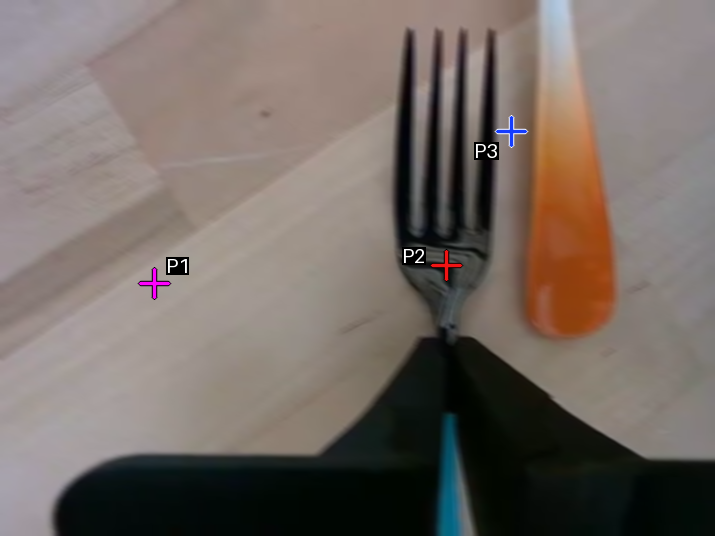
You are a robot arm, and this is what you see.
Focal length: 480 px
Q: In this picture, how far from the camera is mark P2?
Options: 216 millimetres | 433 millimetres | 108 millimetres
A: 108 millimetres
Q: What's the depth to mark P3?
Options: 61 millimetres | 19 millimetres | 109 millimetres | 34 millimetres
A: 109 millimetres
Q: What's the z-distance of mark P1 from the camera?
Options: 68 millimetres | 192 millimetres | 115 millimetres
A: 115 millimetres
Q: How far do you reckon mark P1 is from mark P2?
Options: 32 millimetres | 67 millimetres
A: 67 millimetres
